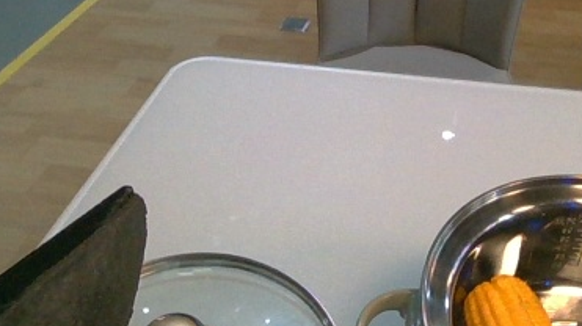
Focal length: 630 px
lateral correction for the pot seen at column 576, row 234	right 15.3 centimeters
the pot seen at column 576, row 234 forward distance from tips along the gripper's pointing direction	24.5 centimeters
the pot seen at column 576, row 234 vertical alignment error from the tool axis, hand camera	down 23.9 centimeters
